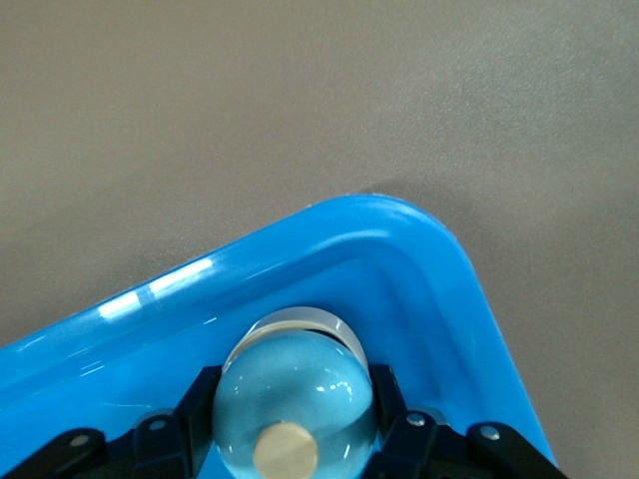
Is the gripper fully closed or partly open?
Partly open
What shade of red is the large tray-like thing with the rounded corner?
It isn't red; it's bright blue.
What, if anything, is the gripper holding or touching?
It appears to be holding a shiny, rounded light blue object with a cream-coloured circle on it.
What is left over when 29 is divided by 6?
The remainder is 5.
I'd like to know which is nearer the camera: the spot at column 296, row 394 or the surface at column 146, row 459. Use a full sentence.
Between the spot at column 296, row 394 and the surface at column 146, row 459, the one that comes first in depth is the surface at column 146, row 459.
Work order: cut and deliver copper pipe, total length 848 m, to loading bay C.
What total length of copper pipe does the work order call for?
The work order calls for 848 m of copper pipe.
